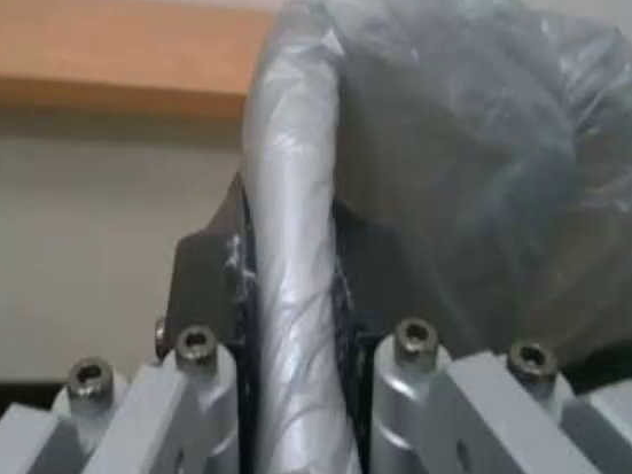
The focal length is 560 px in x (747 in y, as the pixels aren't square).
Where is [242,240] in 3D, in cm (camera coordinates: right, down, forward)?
(-1.7, 0.1, 12.6)

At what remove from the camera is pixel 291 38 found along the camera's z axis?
148mm

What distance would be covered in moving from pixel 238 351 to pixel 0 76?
0.260 m

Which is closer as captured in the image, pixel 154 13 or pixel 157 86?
pixel 157 86

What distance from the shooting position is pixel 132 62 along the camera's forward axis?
1.153 feet

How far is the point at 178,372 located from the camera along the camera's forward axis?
8.9 centimetres

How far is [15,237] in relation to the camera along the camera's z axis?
327 millimetres

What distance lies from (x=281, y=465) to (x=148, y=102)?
0.254m

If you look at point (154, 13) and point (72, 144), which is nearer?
point (72, 144)

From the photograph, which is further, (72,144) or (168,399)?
(72,144)

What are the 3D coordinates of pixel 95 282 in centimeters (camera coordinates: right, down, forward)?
(-14.6, 2.3, 35.2)

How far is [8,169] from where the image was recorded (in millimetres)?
314

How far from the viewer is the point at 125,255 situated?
35.2 centimetres

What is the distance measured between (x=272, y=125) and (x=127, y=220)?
0.790 feet

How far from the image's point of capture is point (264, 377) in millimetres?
111

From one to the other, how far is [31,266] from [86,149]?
0.229 ft

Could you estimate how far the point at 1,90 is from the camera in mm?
290
